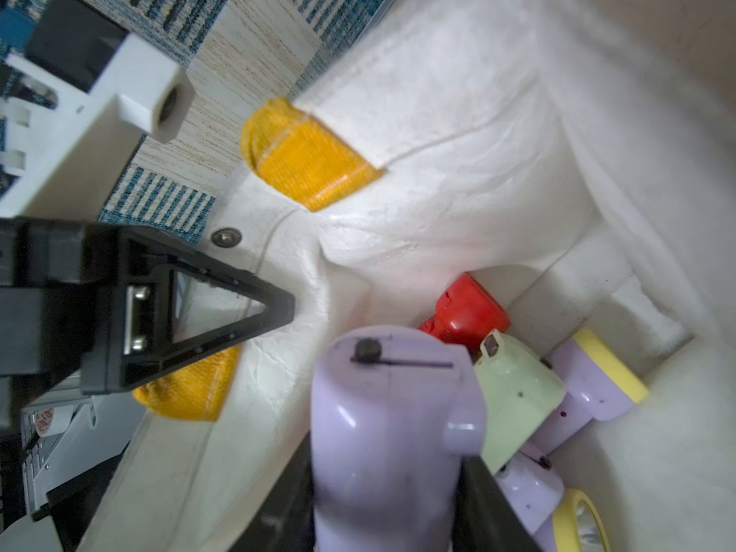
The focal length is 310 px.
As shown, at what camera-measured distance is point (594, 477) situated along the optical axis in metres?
0.179

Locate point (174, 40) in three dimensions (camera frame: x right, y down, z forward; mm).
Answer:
(-200, -228, 331)

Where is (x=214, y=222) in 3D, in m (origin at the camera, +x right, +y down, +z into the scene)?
(-0.070, -0.023, 0.147)

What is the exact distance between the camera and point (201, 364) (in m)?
0.162

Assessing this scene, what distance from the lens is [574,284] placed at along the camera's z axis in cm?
21.2

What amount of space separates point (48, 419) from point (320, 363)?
2.615ft

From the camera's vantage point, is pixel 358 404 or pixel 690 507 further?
pixel 690 507

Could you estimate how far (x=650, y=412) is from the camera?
0.557 feet

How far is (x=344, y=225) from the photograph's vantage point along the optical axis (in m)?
0.139

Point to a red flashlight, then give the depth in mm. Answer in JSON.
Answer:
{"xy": [468, 310], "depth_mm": 196}

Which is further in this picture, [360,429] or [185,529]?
[185,529]

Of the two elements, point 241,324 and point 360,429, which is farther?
point 241,324

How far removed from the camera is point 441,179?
0.309 feet

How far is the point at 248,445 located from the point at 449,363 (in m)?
0.129

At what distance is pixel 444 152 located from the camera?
8.4 cm

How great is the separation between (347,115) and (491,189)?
49 millimetres

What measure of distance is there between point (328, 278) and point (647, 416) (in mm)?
199

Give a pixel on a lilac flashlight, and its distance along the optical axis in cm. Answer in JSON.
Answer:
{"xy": [391, 420], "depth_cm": 6.9}

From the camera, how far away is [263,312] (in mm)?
167

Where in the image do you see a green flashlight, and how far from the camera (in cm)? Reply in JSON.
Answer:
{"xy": [516, 387], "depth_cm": 13.3}
